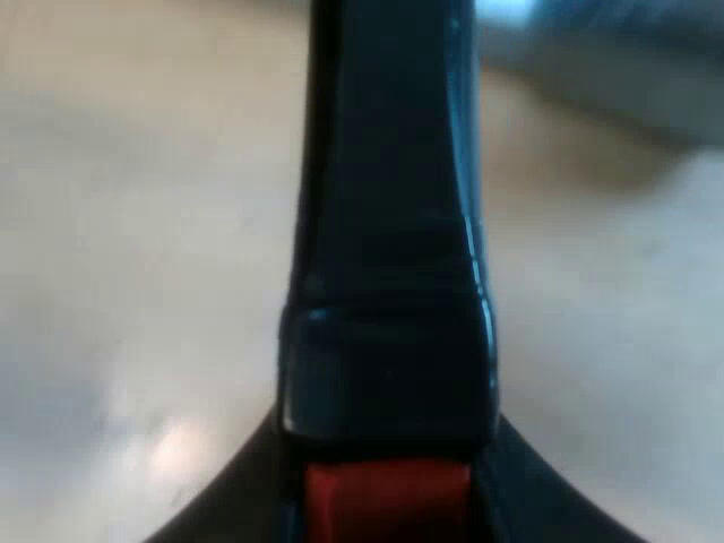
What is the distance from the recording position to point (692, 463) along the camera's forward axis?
0.232 m

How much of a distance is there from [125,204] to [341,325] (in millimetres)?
176

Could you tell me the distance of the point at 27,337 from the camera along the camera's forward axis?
9.19 inches

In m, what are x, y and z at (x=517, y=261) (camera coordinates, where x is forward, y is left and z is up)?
(0.236, -0.050, 0.007)

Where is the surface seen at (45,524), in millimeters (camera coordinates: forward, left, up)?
(230, 108, -80)

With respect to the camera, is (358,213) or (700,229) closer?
(358,213)

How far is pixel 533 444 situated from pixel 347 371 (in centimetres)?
16.7

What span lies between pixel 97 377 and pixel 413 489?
180 mm

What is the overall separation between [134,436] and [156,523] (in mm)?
30

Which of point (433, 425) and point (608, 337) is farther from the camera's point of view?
point (608, 337)

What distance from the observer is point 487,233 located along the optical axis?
0.236 meters

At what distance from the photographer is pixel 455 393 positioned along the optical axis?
83 mm

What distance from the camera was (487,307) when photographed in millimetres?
235

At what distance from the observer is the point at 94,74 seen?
0.783 feet

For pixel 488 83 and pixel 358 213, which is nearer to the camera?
pixel 358 213

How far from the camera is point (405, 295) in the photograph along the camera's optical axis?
84 millimetres

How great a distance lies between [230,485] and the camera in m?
0.078

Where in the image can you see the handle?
(390, 226)
